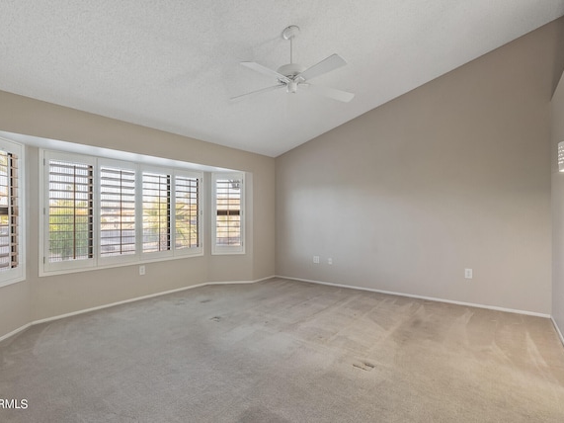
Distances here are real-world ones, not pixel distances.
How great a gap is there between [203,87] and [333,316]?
326cm

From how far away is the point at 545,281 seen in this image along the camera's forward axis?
12.9 ft

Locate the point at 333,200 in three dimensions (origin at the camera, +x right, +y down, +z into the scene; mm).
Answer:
(947, -212, 5635)

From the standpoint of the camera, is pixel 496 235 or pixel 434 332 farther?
pixel 496 235

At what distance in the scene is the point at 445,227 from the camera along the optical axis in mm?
4572

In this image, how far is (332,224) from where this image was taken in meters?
5.63

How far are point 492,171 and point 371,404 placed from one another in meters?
3.66

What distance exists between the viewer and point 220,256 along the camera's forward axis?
18.7 ft

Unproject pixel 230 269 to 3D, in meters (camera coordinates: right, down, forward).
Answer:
(-0.98, 1.10, 5.72)

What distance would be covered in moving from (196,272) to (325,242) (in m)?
2.45

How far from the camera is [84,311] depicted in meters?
3.98

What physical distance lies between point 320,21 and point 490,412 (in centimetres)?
349

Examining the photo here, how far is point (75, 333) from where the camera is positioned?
3279mm

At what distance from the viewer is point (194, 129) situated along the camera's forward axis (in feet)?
14.9

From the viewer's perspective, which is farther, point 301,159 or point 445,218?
point 301,159

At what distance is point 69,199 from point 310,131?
3913 mm

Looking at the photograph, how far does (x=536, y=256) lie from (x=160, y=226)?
538 cm

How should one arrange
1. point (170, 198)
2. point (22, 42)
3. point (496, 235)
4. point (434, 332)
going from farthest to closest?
point (170, 198), point (496, 235), point (434, 332), point (22, 42)

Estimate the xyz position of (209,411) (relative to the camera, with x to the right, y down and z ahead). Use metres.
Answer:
(-0.48, 1.34, 2.01)

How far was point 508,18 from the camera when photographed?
3.67 metres

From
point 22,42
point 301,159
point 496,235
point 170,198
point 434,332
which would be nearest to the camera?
point 22,42

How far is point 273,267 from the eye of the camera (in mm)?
6345
